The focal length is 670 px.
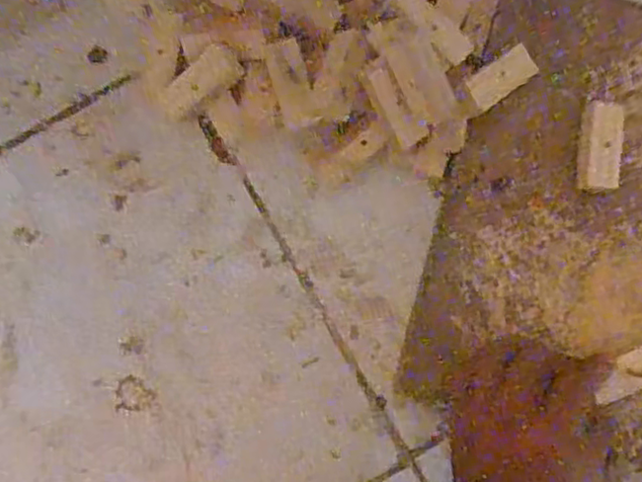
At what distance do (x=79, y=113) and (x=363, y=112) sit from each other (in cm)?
18.0

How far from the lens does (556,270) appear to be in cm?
40.5

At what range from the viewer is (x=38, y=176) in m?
0.426

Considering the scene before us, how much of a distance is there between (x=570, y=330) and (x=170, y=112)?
0.275 metres

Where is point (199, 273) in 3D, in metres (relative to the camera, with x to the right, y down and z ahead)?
(-0.077, 0.020, 0.426)

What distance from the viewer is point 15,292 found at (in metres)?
0.420

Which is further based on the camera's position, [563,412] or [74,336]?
[74,336]

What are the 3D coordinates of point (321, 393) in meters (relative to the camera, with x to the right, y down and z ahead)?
(0.000, 0.095, 0.421)

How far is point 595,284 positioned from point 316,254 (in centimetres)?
16.9

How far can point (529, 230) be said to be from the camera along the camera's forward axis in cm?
40.9

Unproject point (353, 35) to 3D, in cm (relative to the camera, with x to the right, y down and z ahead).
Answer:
(1.9, -12.4, 40.8)

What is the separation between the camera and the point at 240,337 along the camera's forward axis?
0.424 m

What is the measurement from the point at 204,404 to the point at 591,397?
22.7cm

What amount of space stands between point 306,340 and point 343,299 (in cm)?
3.4

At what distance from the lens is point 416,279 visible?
42.1 cm

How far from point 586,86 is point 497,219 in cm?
9.7

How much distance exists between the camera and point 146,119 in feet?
1.386

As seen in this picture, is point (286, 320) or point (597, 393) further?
point (286, 320)

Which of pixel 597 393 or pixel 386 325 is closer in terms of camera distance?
pixel 597 393

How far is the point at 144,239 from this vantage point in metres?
0.426

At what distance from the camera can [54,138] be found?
1.402 feet
